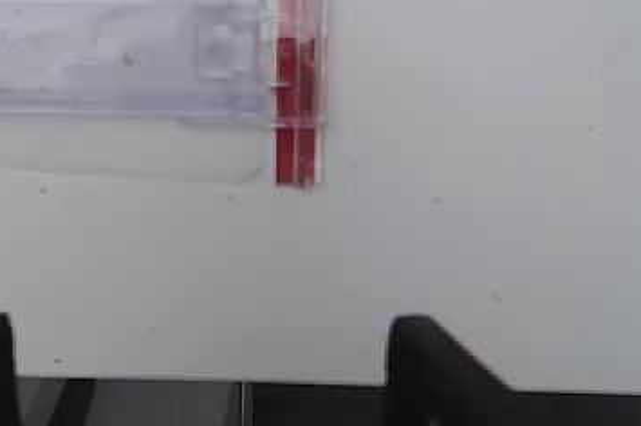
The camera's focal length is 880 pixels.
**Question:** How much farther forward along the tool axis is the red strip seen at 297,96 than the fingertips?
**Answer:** around 112 mm

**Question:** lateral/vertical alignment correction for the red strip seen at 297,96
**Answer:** right by 25 mm and up by 3 mm

